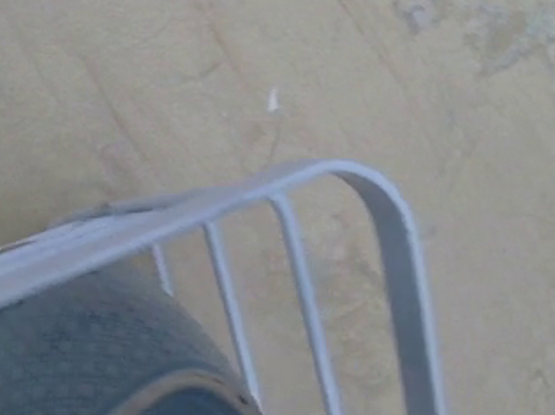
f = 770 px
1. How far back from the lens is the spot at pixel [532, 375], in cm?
Estimated at 36.1 centimeters.
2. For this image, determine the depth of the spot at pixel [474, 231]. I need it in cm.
It's about 32.9 centimeters away.
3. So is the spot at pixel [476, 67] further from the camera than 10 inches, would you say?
Yes.
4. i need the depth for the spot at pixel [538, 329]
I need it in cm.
About 35.9 centimeters from the camera.
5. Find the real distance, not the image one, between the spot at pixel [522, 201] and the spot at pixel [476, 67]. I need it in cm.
~6.3 centimeters
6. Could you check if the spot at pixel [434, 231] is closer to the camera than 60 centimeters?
Yes.
